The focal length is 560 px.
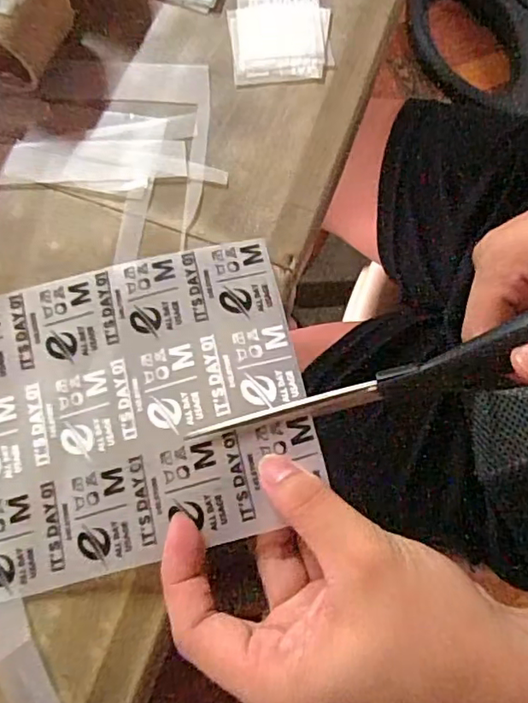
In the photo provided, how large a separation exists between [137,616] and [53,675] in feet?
0.126

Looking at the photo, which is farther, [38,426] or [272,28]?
[272,28]

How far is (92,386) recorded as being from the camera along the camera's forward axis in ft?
0.850

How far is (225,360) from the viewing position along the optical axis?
250mm

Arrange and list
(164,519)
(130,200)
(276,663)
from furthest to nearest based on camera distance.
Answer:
1. (130,200)
2. (164,519)
3. (276,663)

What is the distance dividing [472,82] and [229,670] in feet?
4.110

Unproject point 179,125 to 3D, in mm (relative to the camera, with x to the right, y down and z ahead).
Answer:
(-43, -117, 283)

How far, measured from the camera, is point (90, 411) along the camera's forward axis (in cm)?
25.7

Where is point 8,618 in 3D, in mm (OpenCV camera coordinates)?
(-104, 108, 246)

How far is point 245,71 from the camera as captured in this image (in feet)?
0.938

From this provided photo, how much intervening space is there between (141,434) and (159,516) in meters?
0.035

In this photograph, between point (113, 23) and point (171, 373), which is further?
point (113, 23)

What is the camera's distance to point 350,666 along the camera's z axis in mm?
187

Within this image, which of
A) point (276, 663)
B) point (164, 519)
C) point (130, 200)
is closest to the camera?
point (276, 663)

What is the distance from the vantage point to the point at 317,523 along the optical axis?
204 millimetres

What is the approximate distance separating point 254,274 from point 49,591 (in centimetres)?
16.1

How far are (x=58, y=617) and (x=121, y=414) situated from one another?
0.278ft

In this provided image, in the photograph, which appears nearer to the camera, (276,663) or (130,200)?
(276,663)

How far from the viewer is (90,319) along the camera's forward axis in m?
0.266

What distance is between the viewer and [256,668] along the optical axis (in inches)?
7.61

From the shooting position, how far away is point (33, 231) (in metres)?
0.275

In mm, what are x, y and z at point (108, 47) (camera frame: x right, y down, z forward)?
(-83, -165, 296)

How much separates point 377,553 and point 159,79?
250 millimetres
